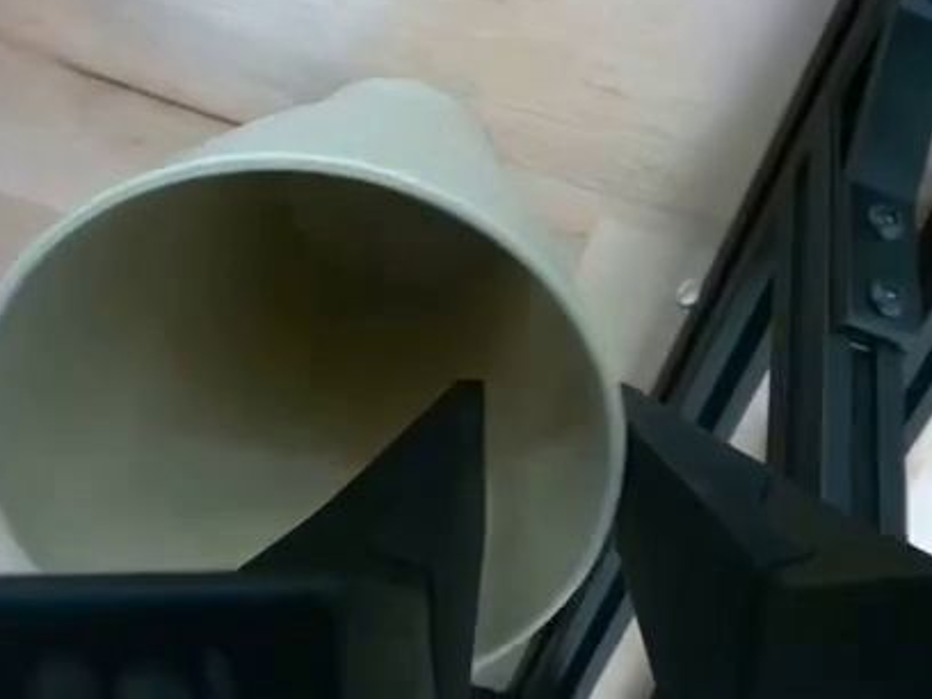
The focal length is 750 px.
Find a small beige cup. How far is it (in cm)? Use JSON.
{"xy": [266, 336], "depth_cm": 15.8}
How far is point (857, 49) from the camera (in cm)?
18.8
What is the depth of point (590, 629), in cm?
24.9
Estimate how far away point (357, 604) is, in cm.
3.7
